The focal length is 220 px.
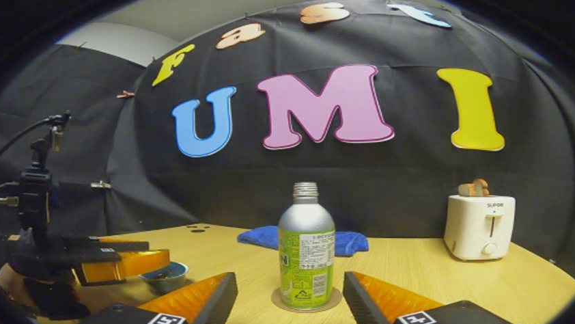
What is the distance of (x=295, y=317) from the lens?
19.6cm

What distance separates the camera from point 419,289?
0.735ft

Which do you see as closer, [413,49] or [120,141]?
[413,49]

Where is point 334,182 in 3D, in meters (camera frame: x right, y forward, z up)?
(0.129, 0.576, -0.062)

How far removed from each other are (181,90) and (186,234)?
0.642m

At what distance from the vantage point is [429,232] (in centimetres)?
47.0

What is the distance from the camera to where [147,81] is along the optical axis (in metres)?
0.893

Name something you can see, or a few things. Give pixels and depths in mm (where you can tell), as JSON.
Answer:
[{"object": "white toaster", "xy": [479, 225]}, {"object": "bottle", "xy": [306, 253], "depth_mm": 212}, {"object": "teacup", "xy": [165, 279]}, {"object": "coaster", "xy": [278, 302], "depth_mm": 233}]

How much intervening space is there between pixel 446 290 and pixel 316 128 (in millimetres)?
521

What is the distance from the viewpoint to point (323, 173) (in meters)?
0.588

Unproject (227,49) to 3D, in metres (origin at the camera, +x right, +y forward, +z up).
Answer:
(-0.229, 0.726, 0.509)

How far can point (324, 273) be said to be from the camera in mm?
213

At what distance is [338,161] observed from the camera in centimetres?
57.2

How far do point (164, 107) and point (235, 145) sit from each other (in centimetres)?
45.0

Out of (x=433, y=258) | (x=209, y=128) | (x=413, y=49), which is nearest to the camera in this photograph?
(x=433, y=258)

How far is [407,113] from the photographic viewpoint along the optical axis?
496 millimetres

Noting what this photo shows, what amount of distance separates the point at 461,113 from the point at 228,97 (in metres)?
0.713

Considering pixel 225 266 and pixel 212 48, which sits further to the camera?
pixel 212 48
